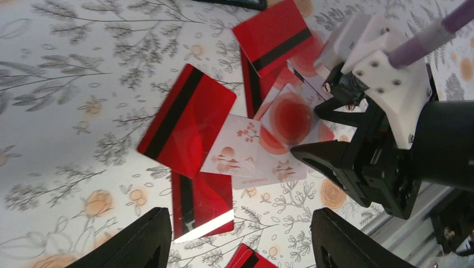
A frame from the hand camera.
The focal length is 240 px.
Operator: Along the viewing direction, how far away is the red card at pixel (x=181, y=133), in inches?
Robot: 8.0 in
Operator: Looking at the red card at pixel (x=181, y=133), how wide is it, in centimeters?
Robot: 5.3 cm
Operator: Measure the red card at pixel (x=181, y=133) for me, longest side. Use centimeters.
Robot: 8.4 cm
